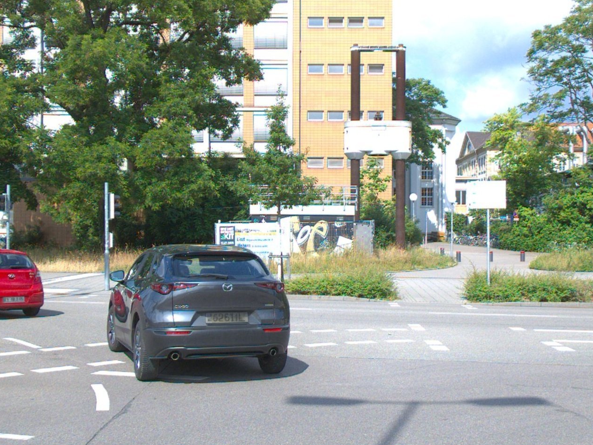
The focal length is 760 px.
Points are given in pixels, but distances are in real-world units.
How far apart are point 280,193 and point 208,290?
587 inches

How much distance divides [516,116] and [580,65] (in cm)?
1031

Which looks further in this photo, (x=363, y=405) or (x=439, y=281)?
(x=439, y=281)

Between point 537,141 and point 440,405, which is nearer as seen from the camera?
point 440,405

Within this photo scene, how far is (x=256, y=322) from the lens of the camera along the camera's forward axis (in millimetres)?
8509

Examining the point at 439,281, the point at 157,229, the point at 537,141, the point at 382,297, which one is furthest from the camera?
the point at 537,141

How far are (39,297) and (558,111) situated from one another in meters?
45.6

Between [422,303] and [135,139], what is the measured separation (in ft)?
64.0

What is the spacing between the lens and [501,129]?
198 feet

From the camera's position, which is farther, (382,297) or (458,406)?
(382,297)

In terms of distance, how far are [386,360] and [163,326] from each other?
11.3ft

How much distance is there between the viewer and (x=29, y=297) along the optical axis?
631 inches

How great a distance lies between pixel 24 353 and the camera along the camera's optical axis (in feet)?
36.4

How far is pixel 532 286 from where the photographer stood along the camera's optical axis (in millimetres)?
21335

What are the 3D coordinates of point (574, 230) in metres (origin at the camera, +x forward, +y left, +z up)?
(51.61, -19.05, -0.56)

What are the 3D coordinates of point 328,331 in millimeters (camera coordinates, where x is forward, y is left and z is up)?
(13862, -587, -1910)

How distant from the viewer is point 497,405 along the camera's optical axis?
23.8ft

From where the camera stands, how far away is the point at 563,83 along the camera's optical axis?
54082 millimetres

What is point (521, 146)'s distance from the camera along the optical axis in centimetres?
5669

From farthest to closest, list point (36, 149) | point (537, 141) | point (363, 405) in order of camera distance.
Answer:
point (537, 141)
point (36, 149)
point (363, 405)

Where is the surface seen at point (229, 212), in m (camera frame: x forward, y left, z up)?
(42.29, 3.73, 0.54)

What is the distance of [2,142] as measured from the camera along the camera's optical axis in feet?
106

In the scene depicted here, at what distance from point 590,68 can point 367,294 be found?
3650 centimetres
